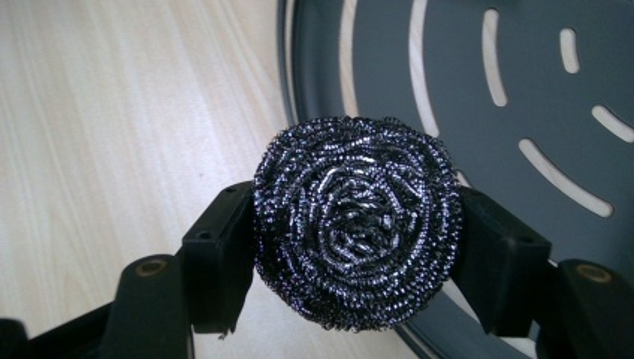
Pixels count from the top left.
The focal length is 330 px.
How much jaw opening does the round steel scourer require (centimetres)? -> I'd estimate 4.6 cm.
